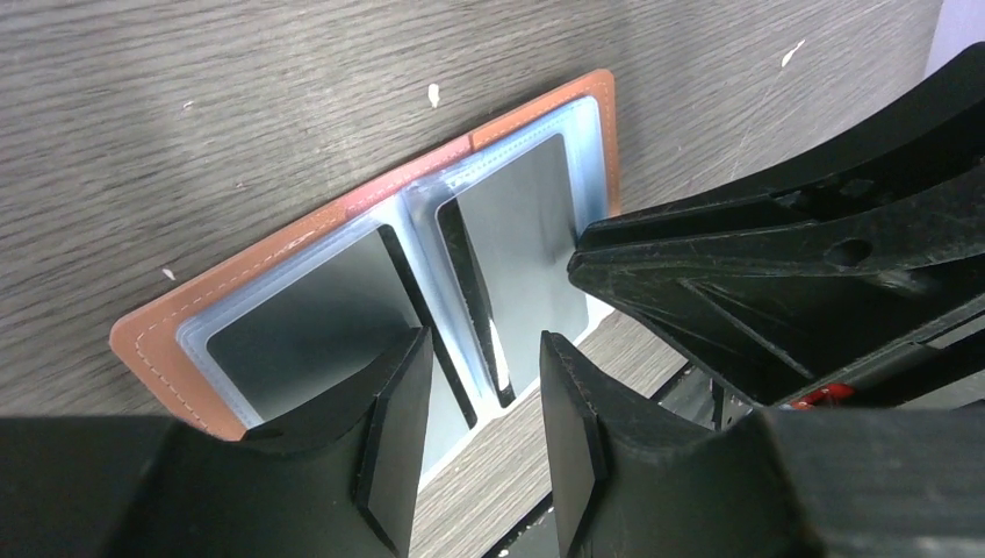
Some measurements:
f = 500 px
Prompt: Is the salmon card holder at x=275, y=326 on the left or right of the gripper as seen in the photo?
Response: left

